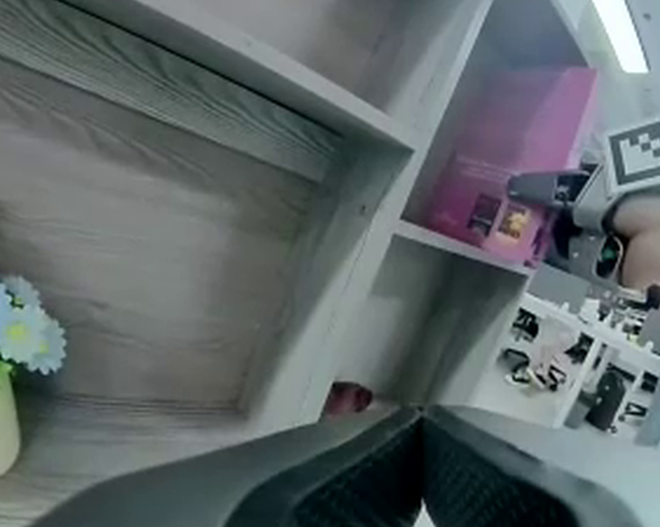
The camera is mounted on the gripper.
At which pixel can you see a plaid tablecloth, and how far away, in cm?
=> Not in frame.
Locate the pink book and estimate the distance from the camera (cm).
=> (504, 174), 37 centimetres
